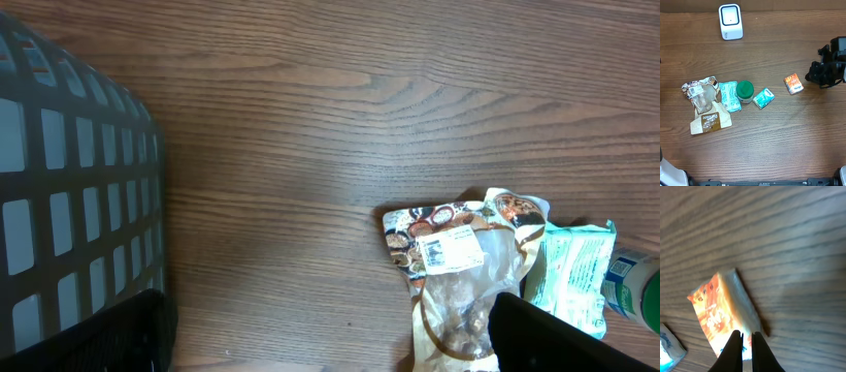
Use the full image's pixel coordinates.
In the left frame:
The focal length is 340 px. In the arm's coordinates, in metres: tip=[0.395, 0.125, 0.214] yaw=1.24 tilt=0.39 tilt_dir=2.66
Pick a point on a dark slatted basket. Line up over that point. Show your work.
Dark slatted basket: pixel (105, 146)
Going straight down, the gripper lands at: (315, 207)
Gap right in the image ≈ -0.123 m
Gap up in the image ≈ 0.049 m
Image right, in the arm's axes = (cos(yaw), sin(yaw)) = (cos(1.24), sin(1.24)) = (0.325, 0.946)
Image up, in the arm's axes = (-sin(yaw), cos(yaw)) = (-0.946, 0.325)
Move = gap right × image right + gap up × image up = -0.123 × (0.325, 0.946) + 0.049 × (-0.946, 0.325) = (-0.086, -0.100) m
Goal = tip + move = (0.395, 0.125) + (-0.086, -0.100) = (0.309, 0.025) m
Length of the move = √((-0.086)² + (-0.100)²) = 0.132 m
Lined up before the move (within 0.02 m)? 0.132 ≥ 0.02, so no
